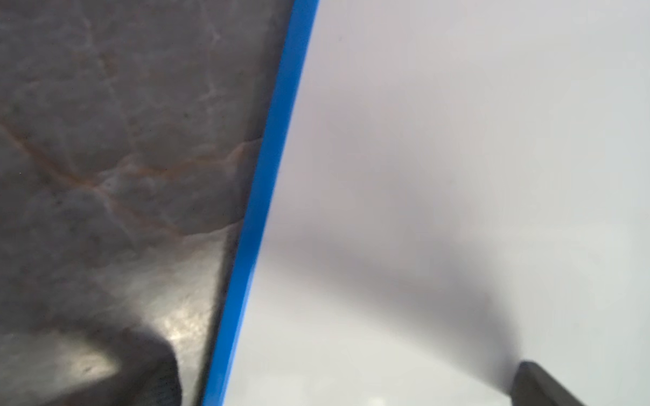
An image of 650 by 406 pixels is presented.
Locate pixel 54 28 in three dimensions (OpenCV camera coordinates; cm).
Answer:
(-4.9, -3.0, 6.5)

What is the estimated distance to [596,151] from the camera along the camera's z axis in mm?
88

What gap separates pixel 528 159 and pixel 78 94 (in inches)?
3.96

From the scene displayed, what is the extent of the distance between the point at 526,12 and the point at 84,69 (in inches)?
3.77

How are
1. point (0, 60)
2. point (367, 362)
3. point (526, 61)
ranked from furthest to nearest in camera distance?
point (367, 362) → point (526, 61) → point (0, 60)

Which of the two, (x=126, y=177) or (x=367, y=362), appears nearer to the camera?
(x=126, y=177)

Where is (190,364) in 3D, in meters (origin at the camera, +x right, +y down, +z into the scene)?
(-0.036, 0.041, 0.101)

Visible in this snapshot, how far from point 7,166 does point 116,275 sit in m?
0.029

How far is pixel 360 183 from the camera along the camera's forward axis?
9.3 cm

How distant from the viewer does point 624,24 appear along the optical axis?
0.276 feet

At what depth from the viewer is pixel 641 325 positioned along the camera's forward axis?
0.328 ft

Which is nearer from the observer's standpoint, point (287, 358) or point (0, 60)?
point (0, 60)

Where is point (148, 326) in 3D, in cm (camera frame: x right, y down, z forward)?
(-4.3, 2.8, 9.2)

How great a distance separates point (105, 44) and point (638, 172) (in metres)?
0.126

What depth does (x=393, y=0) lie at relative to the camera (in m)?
0.079

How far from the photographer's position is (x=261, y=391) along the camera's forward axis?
103 mm

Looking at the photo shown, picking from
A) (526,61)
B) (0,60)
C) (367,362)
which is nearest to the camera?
(0,60)

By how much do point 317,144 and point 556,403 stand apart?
0.244 feet

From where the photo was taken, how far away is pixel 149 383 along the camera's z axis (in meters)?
0.088

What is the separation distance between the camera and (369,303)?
0.339 ft

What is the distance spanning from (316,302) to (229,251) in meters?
0.026

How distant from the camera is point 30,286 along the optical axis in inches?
3.02

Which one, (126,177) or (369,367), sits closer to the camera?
(126,177)
